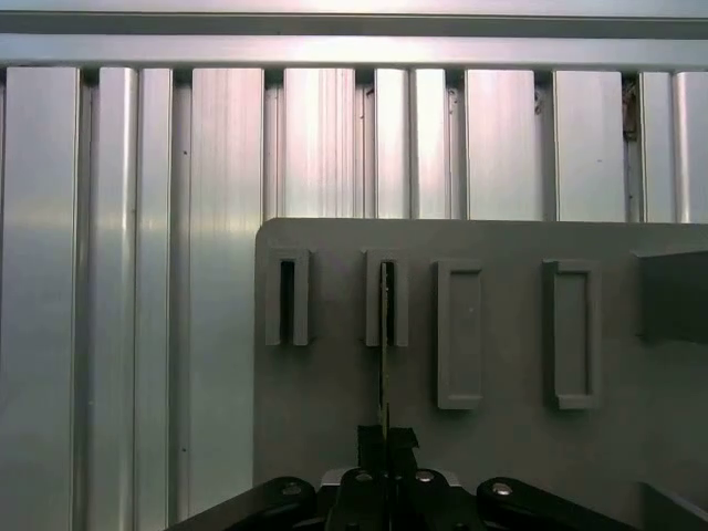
So how far is the grey tray at (x=333, y=433) from the ram at (x=384, y=344)? Measure in mm. Number only.

47

Taking depth into account, what's the distance between the surface at (x=556, y=127) and the surface at (x=126, y=282)? Measure in mm. Number only.

200

Tell me the distance between the camera and the grey tray at (x=333, y=433). Measure in mm. Number only.

178

Which is the far one, the ram at (x=384, y=344) or the surface at (x=176, y=224)?

surface at (x=176, y=224)

What's the distance from my viewpoint to the surface at (x=556, y=127)? Measure in mm. Number only.

193

Camera-to-surface at (x=652, y=308) range? Measure in mm. Number only.

175

